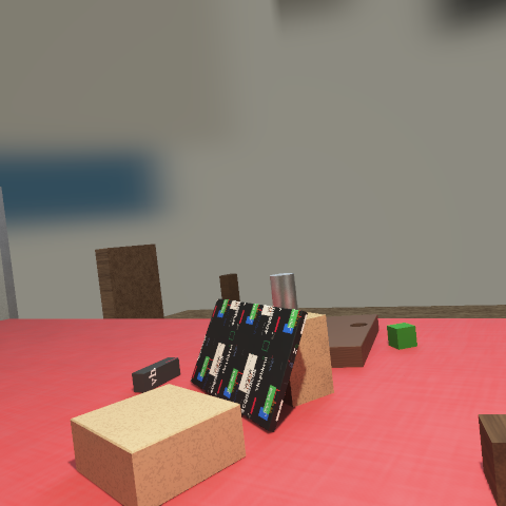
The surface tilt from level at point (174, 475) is 90°.
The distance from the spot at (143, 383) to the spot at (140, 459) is 198 mm.
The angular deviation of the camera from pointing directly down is 89°.
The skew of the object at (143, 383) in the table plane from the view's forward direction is 29°.
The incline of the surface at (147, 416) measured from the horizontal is 0°.
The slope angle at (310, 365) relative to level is 90°.
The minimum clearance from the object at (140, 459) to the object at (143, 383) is 98 mm.
